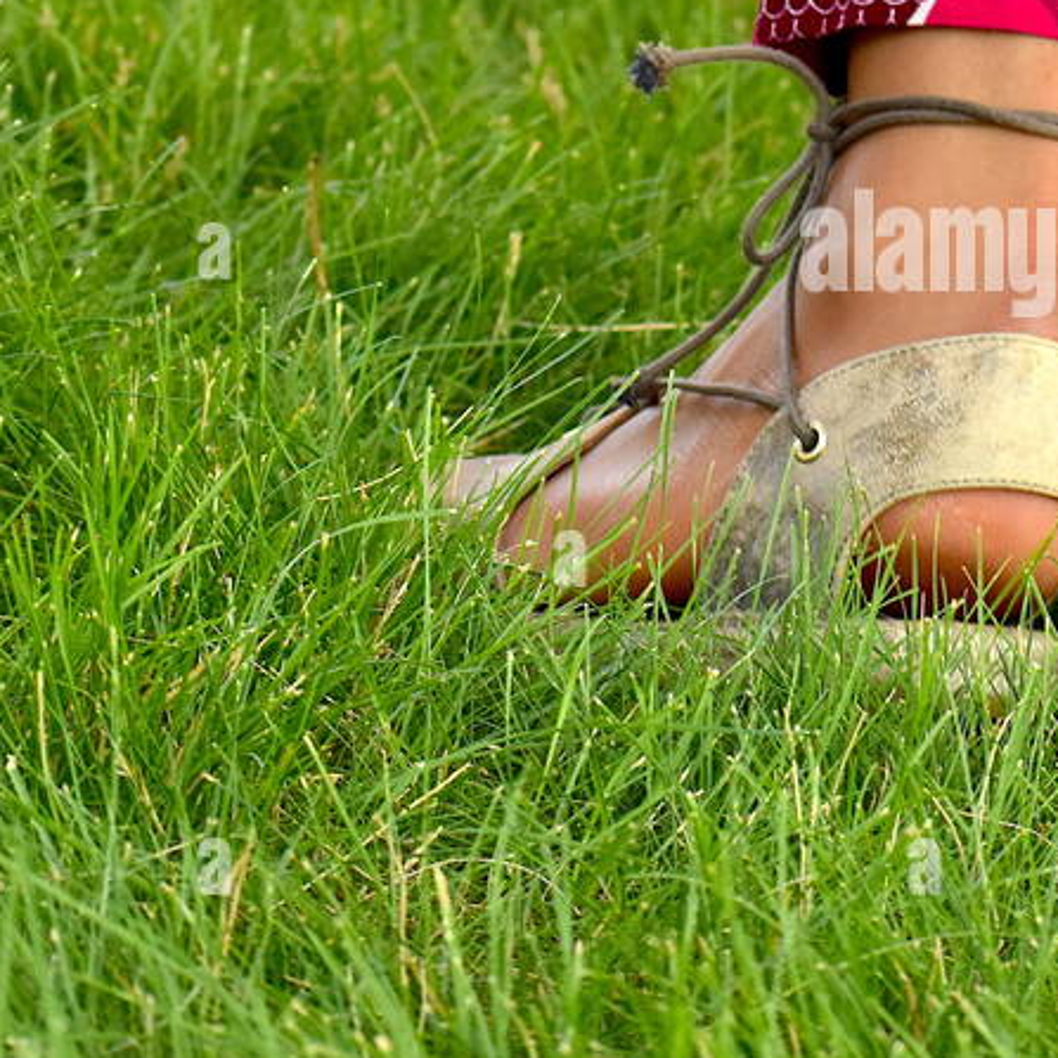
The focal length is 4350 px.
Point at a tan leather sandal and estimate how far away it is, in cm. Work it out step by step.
Location: (848, 413)
Endpoints: (801, 62), (886, 666)
Apparent size = √((886 - 801)² + (666 - 62)²) = 610 px
True size ≈ 17.0 cm
Distance = focal length · true size / apparent size = 4350 · 17.0 / 610 = 121.2 cm
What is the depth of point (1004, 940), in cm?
113.0
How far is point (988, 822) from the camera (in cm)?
115.3
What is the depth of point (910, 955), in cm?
109.7
